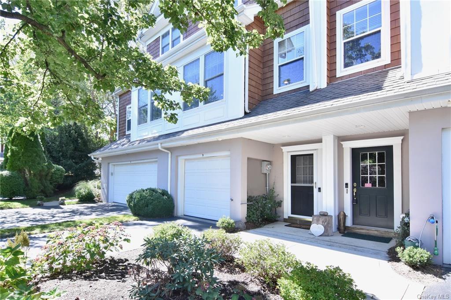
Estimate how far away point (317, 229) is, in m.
5.320
